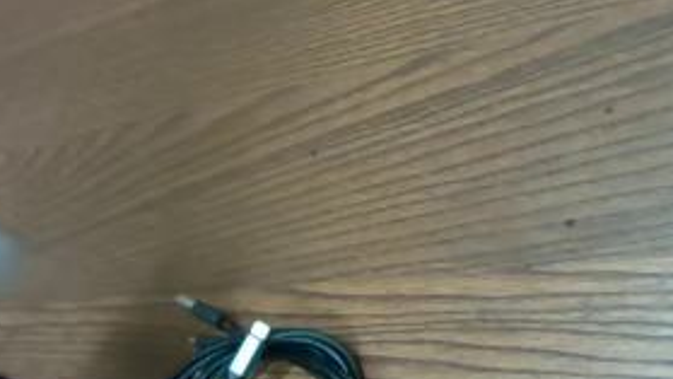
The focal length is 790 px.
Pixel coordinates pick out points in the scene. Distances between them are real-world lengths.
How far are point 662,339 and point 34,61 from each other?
0.530m

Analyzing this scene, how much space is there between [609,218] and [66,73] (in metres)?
0.439

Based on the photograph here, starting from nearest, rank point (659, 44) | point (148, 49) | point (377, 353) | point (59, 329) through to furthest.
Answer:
point (659, 44), point (377, 353), point (59, 329), point (148, 49)

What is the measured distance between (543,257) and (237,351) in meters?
0.166

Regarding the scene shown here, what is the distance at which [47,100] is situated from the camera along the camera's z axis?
24.56 inches

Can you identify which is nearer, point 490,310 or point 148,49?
point 490,310

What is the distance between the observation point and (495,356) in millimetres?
335

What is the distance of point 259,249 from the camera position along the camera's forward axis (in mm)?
444

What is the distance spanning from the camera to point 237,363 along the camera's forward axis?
0.400 meters

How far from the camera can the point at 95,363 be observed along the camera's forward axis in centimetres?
49.6

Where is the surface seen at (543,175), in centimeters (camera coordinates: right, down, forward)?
(9.6, -0.7, 35.1)

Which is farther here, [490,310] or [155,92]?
[155,92]

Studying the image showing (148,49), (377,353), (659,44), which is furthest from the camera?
(148,49)

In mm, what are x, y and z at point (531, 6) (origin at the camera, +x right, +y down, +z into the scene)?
(98, -90, 387)

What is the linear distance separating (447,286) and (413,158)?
72 mm

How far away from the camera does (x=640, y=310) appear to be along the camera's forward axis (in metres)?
0.303

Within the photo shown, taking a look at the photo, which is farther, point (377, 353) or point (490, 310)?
point (377, 353)

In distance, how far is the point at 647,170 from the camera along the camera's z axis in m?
0.321

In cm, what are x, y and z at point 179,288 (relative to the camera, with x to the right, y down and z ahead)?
(-8.9, 5.9, 47.2)

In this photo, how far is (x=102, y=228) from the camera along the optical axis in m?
0.534

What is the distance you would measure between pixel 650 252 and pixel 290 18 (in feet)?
0.890

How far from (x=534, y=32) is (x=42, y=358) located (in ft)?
1.215

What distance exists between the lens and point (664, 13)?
1.121 feet
